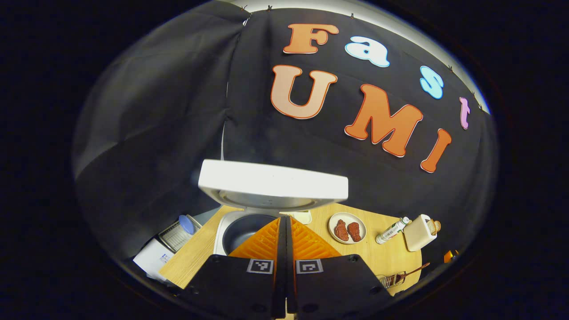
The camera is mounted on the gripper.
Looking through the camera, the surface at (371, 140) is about 23 inches away.
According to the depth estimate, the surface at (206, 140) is 31 inches from the camera.
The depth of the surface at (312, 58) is 20 inches.
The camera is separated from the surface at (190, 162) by 28 inches.
